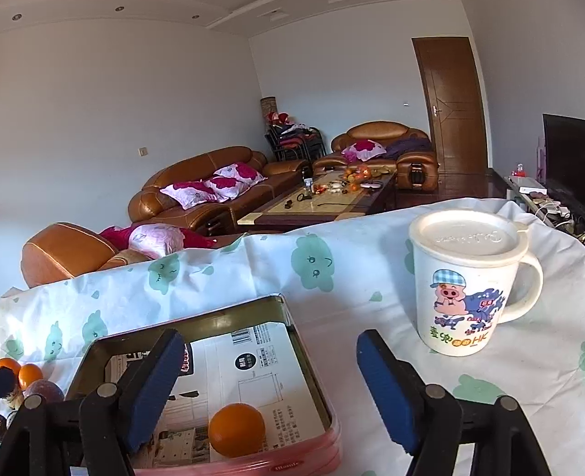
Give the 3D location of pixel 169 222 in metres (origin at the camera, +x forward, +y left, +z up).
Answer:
(2.029, 0.947, 0.127)

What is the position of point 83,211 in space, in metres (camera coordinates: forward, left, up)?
(2.002, 1.859, 0.276)

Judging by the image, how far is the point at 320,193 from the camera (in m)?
1.950

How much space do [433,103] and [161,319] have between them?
439.6cm

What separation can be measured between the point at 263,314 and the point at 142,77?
10.841 ft

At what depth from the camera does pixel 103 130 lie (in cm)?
212.1

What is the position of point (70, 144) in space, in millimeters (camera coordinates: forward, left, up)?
(1826, 1946, 889)

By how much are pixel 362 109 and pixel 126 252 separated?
12.667 feet

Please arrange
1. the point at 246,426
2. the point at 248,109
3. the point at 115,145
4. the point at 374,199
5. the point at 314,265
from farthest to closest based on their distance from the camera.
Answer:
the point at 248,109 → the point at 115,145 → the point at 374,199 → the point at 314,265 → the point at 246,426

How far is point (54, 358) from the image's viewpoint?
0.828 feet

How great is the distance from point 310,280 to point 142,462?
234 mm

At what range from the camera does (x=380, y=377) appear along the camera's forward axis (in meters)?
0.085

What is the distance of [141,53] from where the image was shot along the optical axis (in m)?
2.366

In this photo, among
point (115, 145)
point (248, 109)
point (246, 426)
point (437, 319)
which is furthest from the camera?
point (248, 109)

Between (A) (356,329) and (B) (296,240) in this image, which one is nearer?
(A) (356,329)

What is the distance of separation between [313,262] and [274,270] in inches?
1.64

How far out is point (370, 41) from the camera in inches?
132.34

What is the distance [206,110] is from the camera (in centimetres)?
334.2

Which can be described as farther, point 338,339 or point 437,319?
point 338,339

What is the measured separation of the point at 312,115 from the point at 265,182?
187.0cm

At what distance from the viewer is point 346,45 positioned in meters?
3.530

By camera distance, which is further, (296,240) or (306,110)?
(306,110)

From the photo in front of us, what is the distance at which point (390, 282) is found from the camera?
276 millimetres
